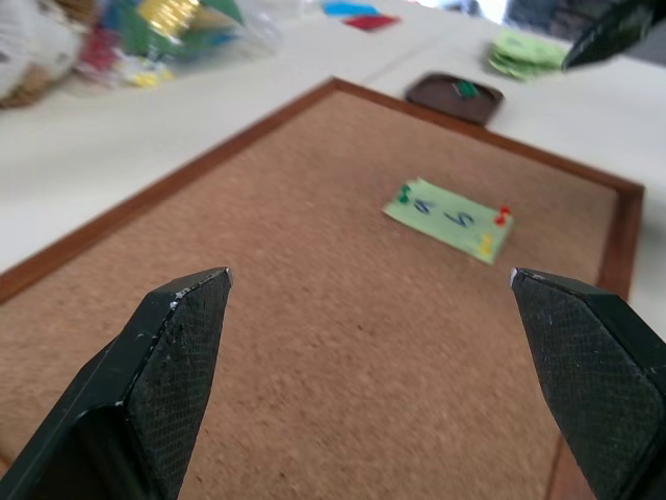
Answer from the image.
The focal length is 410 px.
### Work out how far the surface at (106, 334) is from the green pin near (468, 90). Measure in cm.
37.8 cm

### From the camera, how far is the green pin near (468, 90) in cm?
40.5 cm

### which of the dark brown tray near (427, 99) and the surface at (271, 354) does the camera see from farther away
the dark brown tray near (427, 99)

